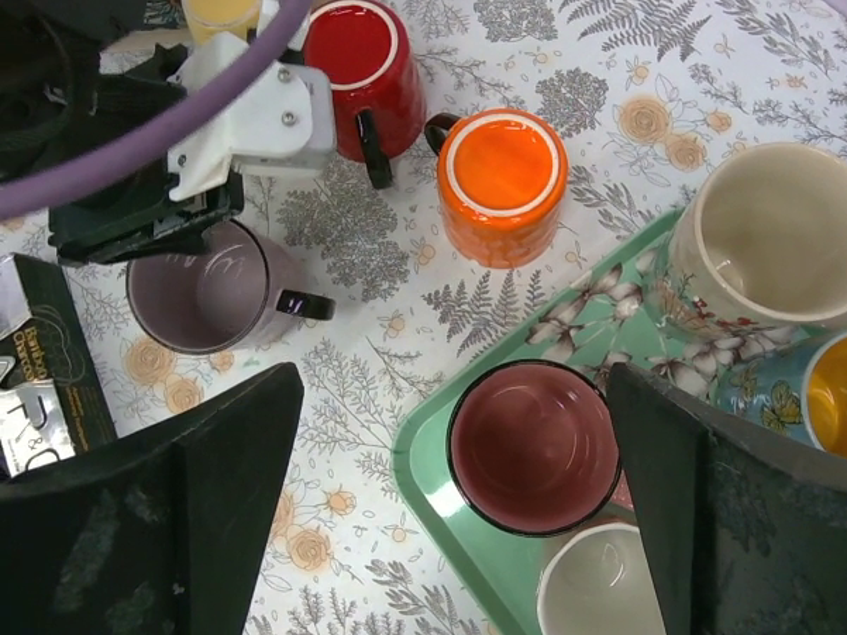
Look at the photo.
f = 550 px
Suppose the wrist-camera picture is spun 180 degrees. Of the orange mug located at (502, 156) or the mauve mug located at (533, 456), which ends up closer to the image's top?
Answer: The mauve mug.
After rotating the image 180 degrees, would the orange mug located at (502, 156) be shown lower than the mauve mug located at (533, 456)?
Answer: Yes.
